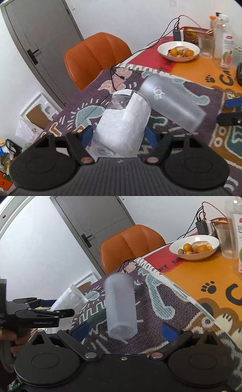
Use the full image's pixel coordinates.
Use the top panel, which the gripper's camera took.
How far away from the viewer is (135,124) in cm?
13.5

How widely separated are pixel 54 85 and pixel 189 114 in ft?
5.217

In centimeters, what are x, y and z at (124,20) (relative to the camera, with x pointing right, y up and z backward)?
(4.2, 73.3, -83.9)

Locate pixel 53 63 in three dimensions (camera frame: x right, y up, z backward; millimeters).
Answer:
(-888, 497, -1260)

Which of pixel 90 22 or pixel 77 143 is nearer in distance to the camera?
pixel 77 143

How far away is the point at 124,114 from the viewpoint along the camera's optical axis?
0.136 m

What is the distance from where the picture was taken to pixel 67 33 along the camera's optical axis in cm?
123.4

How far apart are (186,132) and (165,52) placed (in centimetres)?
39.1

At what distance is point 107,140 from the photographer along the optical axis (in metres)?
0.125

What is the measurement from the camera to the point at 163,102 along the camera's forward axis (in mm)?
217

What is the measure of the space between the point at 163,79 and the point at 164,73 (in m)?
0.128

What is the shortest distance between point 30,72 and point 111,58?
1.126 metres

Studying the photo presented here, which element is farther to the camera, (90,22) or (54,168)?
(90,22)

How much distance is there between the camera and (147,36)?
2.750ft

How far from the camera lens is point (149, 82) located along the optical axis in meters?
0.240

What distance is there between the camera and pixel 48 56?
3.849 feet

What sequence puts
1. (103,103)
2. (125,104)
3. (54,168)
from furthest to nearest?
(103,103) > (125,104) > (54,168)

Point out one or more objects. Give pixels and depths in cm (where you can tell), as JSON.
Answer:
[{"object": "coarse woven mat", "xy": [97, 96], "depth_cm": 38.4}, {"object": "frosted grey cup", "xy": [171, 102], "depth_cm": 20.8}, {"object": "clear glass cup", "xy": [122, 125]}, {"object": "padded orange chair", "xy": [97, 53], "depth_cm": 70.7}, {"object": "desk", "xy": [197, 71], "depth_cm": 33.8}]
